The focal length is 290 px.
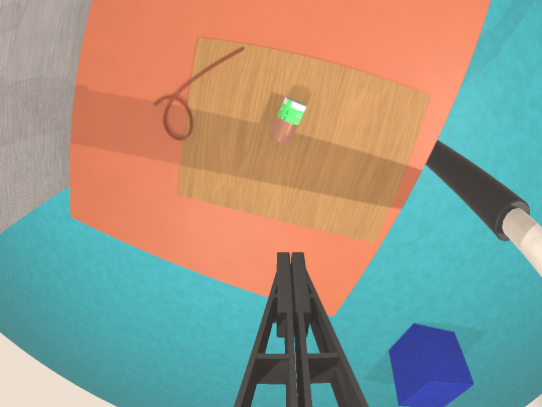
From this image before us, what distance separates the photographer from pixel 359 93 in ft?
1.292

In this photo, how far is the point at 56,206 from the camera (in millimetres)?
1627

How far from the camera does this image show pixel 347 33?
360mm

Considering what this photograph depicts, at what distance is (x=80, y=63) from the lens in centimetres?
41.6

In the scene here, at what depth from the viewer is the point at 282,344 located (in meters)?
1.880

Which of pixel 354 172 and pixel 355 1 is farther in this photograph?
pixel 354 172

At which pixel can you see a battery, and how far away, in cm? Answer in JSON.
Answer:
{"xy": [287, 121], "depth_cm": 39.3}

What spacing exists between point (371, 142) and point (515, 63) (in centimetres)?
127.3

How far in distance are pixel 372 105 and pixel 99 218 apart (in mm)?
568

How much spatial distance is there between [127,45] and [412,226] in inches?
56.02

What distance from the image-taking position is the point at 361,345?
5.935ft

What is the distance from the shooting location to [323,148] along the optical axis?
43.7 centimetres

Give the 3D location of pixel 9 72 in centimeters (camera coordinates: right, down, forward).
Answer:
(-47.4, -23.5, 34.4)

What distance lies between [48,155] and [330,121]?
0.628 meters

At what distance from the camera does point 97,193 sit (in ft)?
1.736

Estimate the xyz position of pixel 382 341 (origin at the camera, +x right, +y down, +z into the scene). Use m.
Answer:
(0.770, 0.949, 1.774)

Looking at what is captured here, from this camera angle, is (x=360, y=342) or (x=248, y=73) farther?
(x=360, y=342)

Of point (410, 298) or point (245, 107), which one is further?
point (410, 298)
